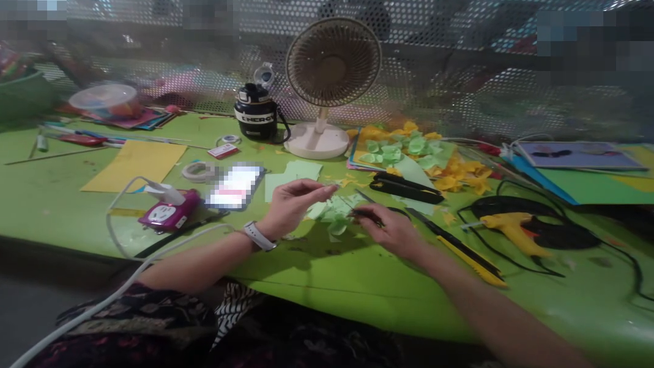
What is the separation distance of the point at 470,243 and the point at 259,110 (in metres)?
0.607

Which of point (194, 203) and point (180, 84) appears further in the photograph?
point (180, 84)

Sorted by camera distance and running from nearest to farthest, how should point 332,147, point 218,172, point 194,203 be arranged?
point 194,203, point 218,172, point 332,147

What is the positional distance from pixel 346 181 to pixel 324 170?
67 mm

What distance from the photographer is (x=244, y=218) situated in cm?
35.5

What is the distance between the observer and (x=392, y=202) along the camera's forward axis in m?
0.442

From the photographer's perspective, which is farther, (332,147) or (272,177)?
(332,147)

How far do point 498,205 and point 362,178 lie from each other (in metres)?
0.309

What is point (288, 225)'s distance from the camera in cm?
26.5

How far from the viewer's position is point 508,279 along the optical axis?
35.4 centimetres

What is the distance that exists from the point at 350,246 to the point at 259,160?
348 mm

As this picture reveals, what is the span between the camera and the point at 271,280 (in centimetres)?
27.6

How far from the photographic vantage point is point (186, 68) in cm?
79.0

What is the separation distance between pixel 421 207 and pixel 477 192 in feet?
0.584

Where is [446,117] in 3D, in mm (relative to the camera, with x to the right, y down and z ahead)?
(421, -316, 751)

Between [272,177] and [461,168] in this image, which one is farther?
[461,168]

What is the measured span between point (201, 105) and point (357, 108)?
0.565 meters

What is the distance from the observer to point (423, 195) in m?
0.453

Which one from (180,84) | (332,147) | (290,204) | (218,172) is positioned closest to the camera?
(290,204)

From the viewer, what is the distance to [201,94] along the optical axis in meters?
0.688

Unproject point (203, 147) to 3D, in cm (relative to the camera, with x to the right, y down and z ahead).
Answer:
(-34.5, -13.4, 49.2)

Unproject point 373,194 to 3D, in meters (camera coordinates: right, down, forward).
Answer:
(0.103, 0.033, 0.453)

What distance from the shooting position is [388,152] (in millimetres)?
531
